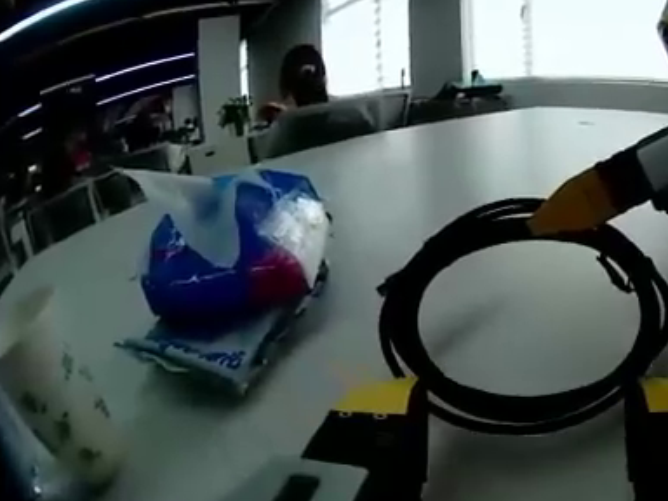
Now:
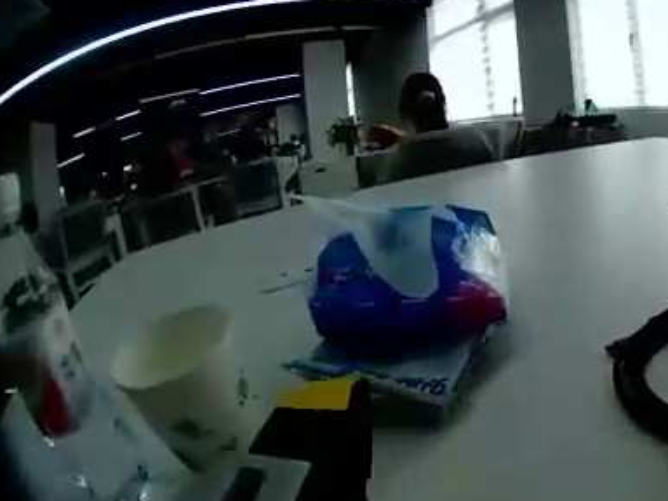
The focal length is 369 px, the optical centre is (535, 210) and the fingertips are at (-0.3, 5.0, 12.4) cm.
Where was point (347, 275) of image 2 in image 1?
[174, 251]
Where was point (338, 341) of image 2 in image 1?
[169, 320]
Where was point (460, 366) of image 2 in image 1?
[259, 338]
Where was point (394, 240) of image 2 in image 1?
[216, 211]
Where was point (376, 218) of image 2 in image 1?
[200, 188]
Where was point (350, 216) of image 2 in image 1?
[169, 187]
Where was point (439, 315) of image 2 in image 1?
[246, 286]
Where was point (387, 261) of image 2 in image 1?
[203, 233]
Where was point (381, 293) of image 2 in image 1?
[202, 267]
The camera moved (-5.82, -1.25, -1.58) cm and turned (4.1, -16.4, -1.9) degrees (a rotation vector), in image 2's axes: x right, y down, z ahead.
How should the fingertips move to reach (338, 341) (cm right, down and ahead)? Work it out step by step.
Same point in image 1: (169, 320)
Lens distortion: too large to triangulate
Estimated depth: about 21.3 cm
Right of the camera: about -13.4 cm
Down from the camera: about 8.9 cm
From the fingertips = (right, down, depth) - fingertips = (-13.4, 8.9, 21.3) - (-0.3, 5.0, 12.4) = (-13.1, 3.9, 8.9) cm
Would the fingertips close on that exact spot? no
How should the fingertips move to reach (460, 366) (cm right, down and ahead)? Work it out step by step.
Same point in image 1: (259, 338)
Lens distortion: too large to triangulate
Estimated depth: about 19.2 cm
Right of the camera: about -4.2 cm
Down from the camera: about 8.8 cm
From the fingertips = (right, down, depth) - fingertips = (-4.2, 8.8, 19.2) - (-0.3, 5.0, 12.4) = (-3.9, 3.8, 6.8) cm
Would the fingertips close on that exact spot? no
